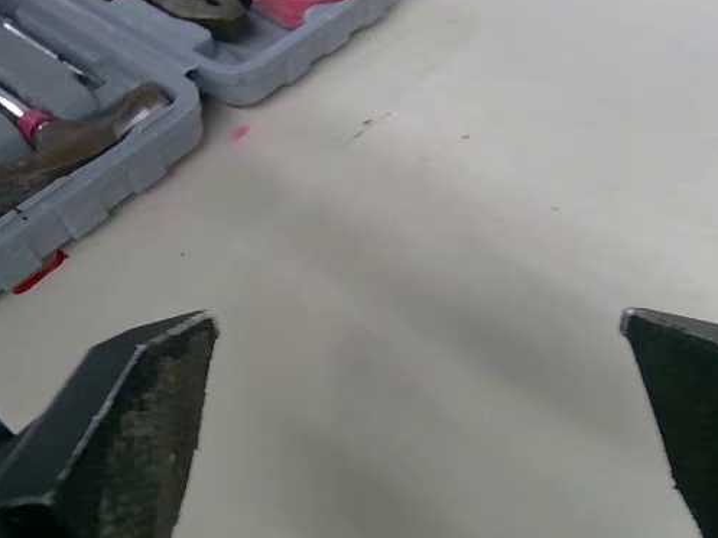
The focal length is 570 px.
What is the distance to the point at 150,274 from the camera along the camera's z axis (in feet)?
0.636

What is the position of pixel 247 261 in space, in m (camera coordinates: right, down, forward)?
(-0.038, -0.003, 0.196)

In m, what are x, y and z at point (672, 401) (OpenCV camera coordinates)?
(0.047, 0.020, 0.082)

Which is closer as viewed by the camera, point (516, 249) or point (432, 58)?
point (516, 249)

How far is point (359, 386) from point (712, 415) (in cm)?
10.3

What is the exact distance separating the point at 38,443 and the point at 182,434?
24 millimetres

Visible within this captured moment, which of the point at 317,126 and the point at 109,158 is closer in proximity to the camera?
the point at 109,158

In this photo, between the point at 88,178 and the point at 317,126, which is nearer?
the point at 88,178

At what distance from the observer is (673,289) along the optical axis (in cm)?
18.3

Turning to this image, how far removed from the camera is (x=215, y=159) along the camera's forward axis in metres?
0.224

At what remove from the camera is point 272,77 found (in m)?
0.226

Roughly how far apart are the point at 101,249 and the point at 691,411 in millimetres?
184

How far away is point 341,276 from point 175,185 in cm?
7.6

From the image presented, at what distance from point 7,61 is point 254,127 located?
0.318 ft

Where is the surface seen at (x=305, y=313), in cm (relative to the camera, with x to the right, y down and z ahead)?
(-1.7, 1.4, 18.1)

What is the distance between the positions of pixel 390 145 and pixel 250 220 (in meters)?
0.064

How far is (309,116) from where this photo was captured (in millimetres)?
237

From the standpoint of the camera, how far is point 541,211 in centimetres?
20.6

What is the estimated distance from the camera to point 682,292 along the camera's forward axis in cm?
18.2

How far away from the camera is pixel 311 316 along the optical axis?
0.180 metres

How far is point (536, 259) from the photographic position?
19.3 centimetres
